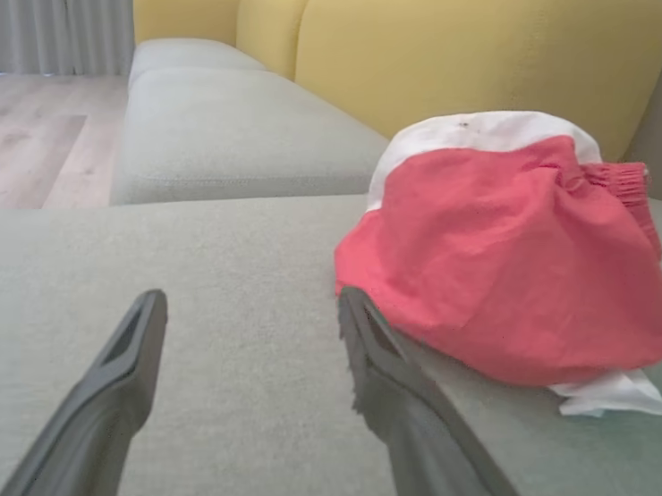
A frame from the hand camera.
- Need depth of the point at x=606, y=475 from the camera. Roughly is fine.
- 27 centimetres.
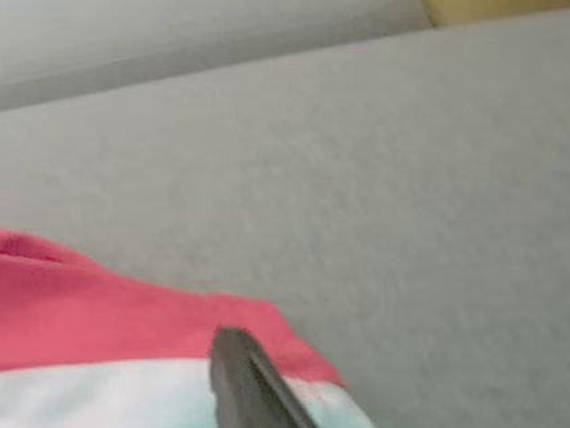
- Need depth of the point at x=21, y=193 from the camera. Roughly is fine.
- 31 centimetres.
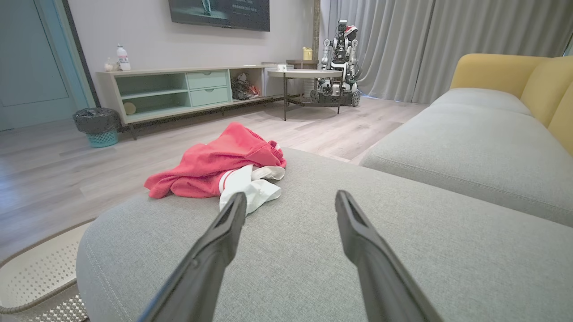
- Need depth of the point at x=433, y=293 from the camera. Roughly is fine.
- 21 centimetres.
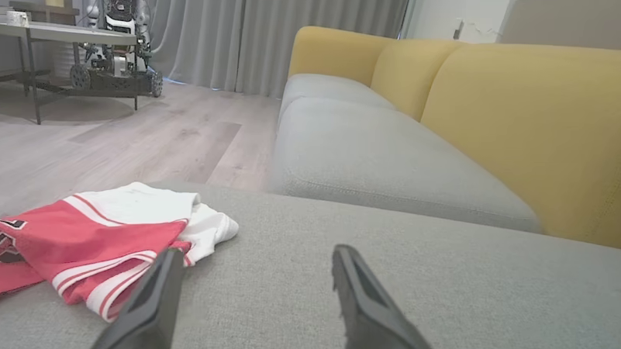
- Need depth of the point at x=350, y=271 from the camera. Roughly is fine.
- 9 centimetres.
